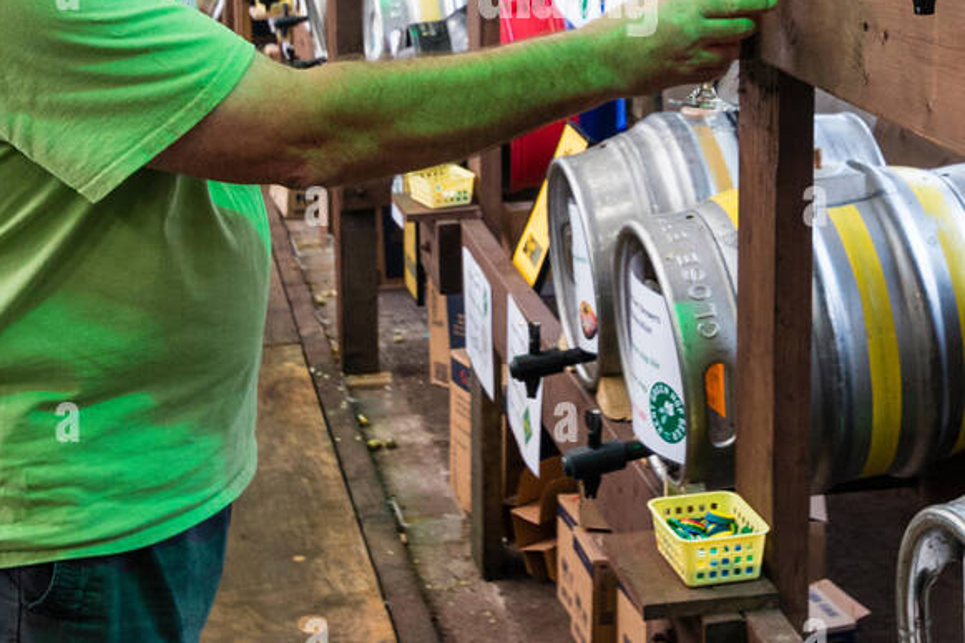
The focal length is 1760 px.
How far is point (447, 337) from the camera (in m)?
4.113
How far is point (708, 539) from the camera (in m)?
1.856
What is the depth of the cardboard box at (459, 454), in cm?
396.9
